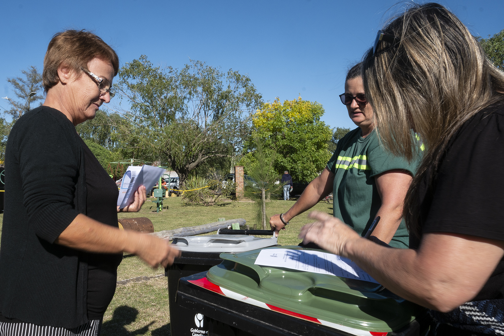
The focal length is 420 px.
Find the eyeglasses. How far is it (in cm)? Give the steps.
Position in the image: (101, 84)
Opposite edges: (81, 67), (114, 95)
Apparent span = √((114 - 81)² + (95 - 67)²) = 43 px
Actual span ≈ 12.0 cm
Distance = focal length × actual span / apparent span = 420 × 12.0 / 43 = 117.2 cm
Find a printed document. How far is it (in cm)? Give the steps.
Position in the image: (312, 262)
Opposite edges: (259, 253), (378, 282)
Apparent span = √((378 - 259)² + (282 - 253)²) = 122 px
Actual span ≈ 29.9 cm
Distance = focal length × actual span / apparent span = 420 × 29.9 / 122 = 102.9 cm
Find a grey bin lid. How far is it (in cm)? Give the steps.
Position in the image: (222, 243)
Opposite edges: (171, 243), (276, 243)
Apparent span = 276 - 171 = 105 px
Actual span ≈ 36.1 cm
Distance = focal length × actual span / apparent span = 420 × 36.1 / 105 = 144.4 cm
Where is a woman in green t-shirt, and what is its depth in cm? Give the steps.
Position in the image: (360, 177)
Opposite edges: (356, 65), (362, 234)
Apparent span = √((362 - 356)² + (234 - 65)²) = 169 px
Actual span ≈ 56.0 cm
Distance = focal length × actual span / apparent span = 420 × 56.0 / 169 = 139.2 cm
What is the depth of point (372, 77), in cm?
90.7
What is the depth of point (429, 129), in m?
0.843
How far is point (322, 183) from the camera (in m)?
1.706
